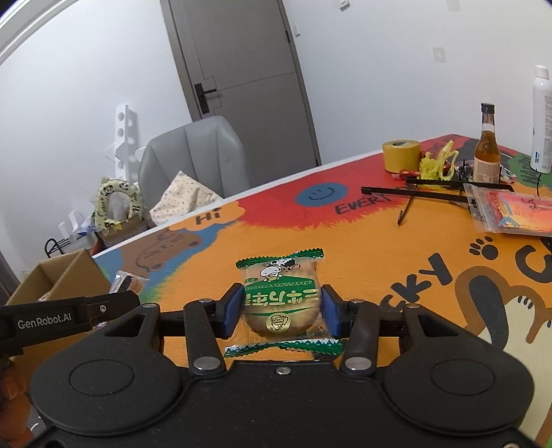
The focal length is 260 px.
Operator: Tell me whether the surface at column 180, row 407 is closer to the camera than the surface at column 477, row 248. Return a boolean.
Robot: true
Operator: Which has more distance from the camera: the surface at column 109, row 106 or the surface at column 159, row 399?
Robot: the surface at column 109, row 106
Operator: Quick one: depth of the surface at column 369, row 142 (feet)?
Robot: 4.2 ft
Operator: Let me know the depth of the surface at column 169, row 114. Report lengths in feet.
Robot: 5.3 ft
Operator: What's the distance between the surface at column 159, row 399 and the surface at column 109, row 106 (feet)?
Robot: 6.8 ft
